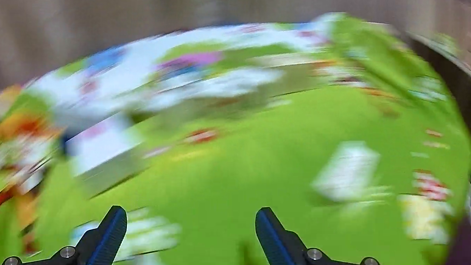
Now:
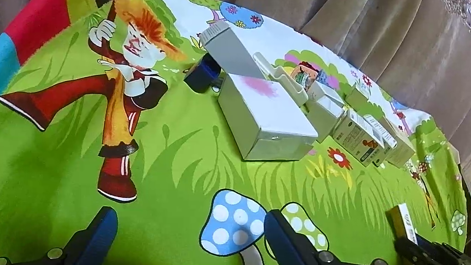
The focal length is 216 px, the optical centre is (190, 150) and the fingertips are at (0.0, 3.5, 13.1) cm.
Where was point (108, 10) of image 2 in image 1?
out of view
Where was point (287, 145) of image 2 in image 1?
[114, 168]
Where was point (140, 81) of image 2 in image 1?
[33, 176]
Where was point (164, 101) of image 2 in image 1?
[48, 181]
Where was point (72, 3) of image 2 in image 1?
out of view
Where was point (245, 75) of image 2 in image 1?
[87, 128]
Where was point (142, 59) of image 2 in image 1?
[31, 158]
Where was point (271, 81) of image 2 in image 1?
[106, 119]
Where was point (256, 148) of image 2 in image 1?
[92, 185]
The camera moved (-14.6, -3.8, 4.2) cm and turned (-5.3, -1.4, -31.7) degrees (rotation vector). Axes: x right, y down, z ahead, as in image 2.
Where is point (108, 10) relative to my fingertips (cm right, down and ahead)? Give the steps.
In image 1: out of view, so can't triangulate
Estimated depth ≈ 18.6 cm
Right of the camera ≈ -8.9 cm
Down from the camera ≈ -15.2 cm
From the fingertips = (right, down, depth) - fingertips = (-8.9, -15.2, 18.6) - (0.0, 3.5, 13.1) = (-8.9, -18.7, 5.5) cm
Between the fingers? no
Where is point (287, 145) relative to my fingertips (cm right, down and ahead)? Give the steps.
In image 1: (114, 168)
Lens distortion: small
Without the rotation = (114, 168) rotated by (5.3, 1.4, 31.7) degrees = (126, 108)
Parallax in x = 126 - 287 = -161 px
Pixels from centre = 126 - 190 = -64 px
Depth = (focal length · move right - pixels from centre · move ahead) / parallax = (216 · (-14.6) - (-64) · 4.2) / (-161) = (-3153.6 - (-268.8)) / (-161) = -2884.8 / (-161) = 17.9 cm
Right of the camera ≈ 8.7 cm
Down from the camera ≈ -0.4 cm
From the fingertips = (right, down, depth) - fingertips = (8.7, -0.4, 17.9) - (0.0, 3.5, 13.1) = (8.7, -3.9, 4.8) cm
Between the fingers? no
